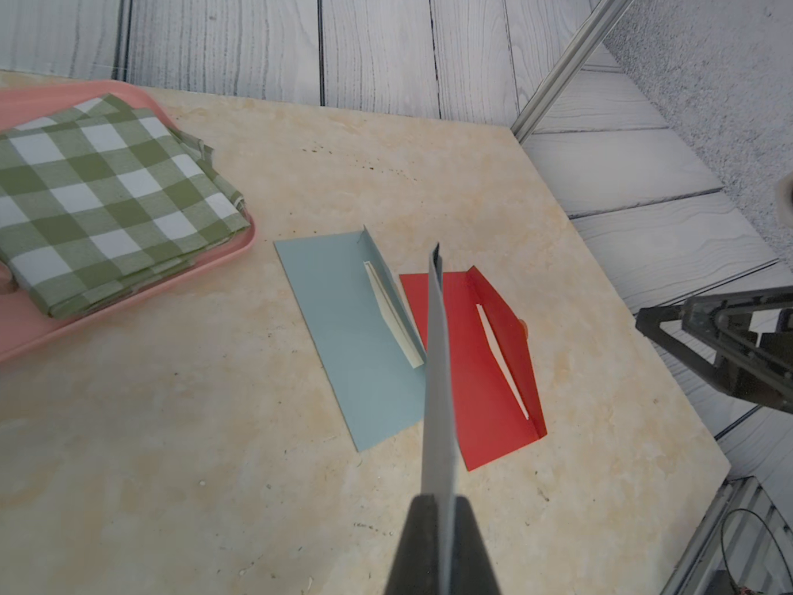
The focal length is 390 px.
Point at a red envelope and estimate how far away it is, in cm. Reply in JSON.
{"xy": [493, 426], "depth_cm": 42.9}
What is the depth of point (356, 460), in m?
0.339
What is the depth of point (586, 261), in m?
0.721
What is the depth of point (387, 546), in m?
0.318
